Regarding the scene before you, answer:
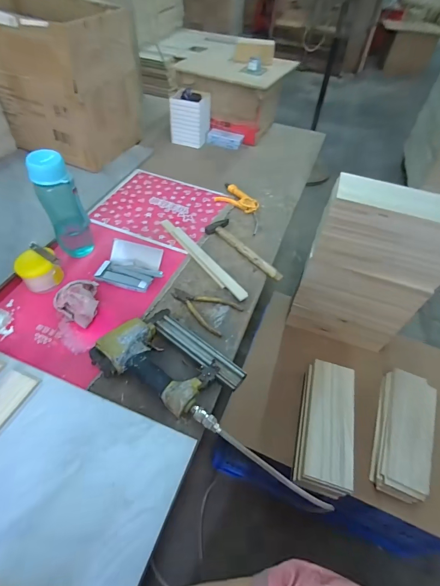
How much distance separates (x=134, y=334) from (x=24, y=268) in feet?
0.941

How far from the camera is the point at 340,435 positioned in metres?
0.709

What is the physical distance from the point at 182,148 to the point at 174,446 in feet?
3.245

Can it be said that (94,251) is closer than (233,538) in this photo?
Yes

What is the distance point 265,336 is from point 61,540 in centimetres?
63.4

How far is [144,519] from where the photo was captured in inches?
16.81

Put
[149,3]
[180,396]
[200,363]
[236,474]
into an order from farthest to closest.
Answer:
[149,3] > [236,474] > [200,363] > [180,396]

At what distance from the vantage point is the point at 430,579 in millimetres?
962

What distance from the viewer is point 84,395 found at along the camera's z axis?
0.528 m

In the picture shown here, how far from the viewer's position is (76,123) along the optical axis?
863 mm

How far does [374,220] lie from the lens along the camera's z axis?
62.9cm

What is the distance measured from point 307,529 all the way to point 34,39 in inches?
59.06

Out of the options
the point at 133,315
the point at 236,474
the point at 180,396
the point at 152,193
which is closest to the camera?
the point at 180,396

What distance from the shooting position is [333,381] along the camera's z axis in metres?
0.784

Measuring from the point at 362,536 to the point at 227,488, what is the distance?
40.6 centimetres

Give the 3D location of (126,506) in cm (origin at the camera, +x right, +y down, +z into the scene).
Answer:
(-12.9, 29.5, 43.6)

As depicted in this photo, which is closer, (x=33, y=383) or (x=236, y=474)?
(x=33, y=383)

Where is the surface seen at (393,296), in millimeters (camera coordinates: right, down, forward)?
(429, 9, 778)

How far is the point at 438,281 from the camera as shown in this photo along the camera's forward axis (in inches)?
27.39

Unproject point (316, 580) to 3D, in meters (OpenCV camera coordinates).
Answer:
(0.091, 0.271, 0.298)

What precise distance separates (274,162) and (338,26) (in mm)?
1286

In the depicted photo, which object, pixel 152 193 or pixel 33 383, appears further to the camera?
pixel 152 193

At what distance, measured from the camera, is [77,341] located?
2.010ft
